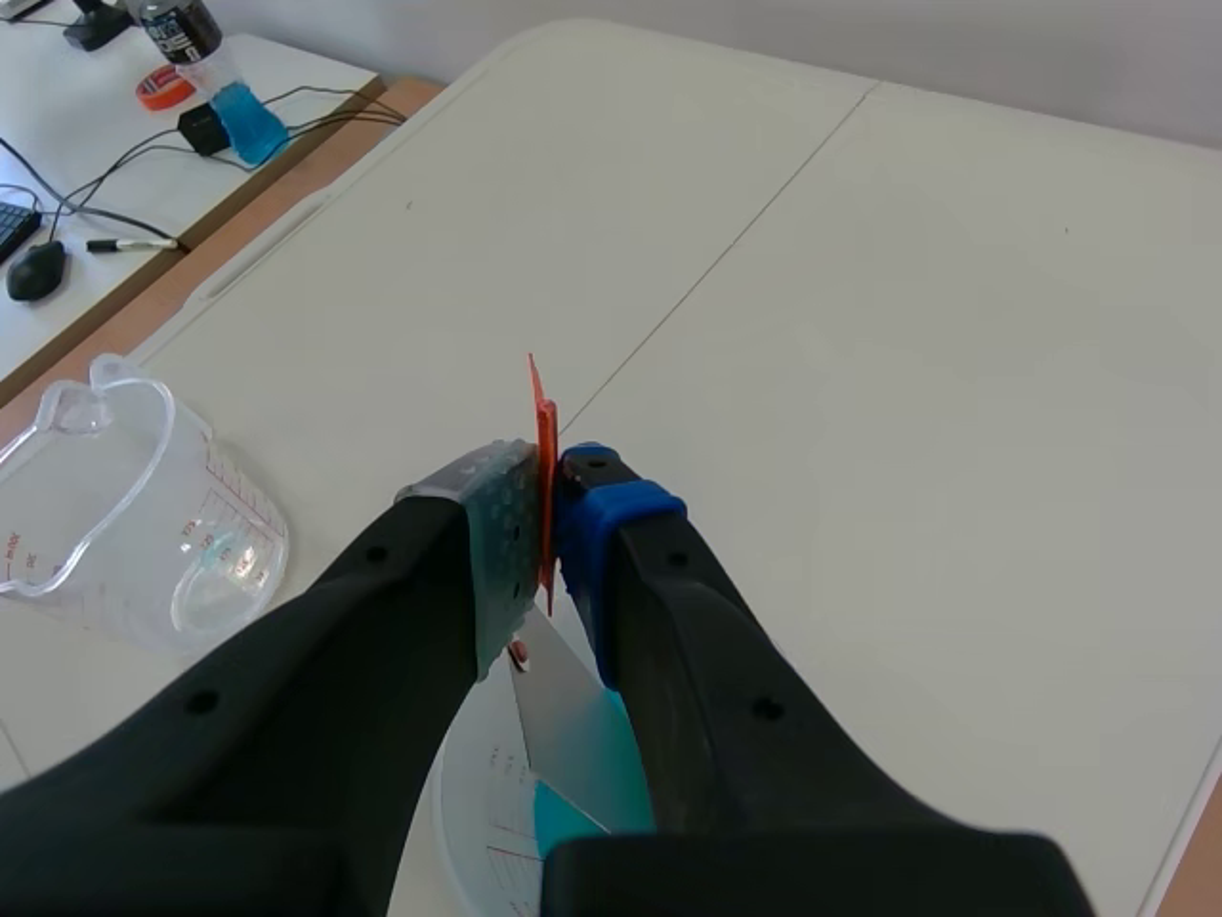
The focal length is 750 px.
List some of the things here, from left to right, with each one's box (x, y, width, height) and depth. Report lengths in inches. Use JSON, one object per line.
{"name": "clear plastic measuring cup", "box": [0, 355, 286, 298], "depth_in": 9.5}
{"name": "clear bottle with blue liquid", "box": [136, 0, 154, 166], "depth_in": 31.7}
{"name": "black power adapter", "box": [178, 103, 53, 52], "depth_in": 36.9}

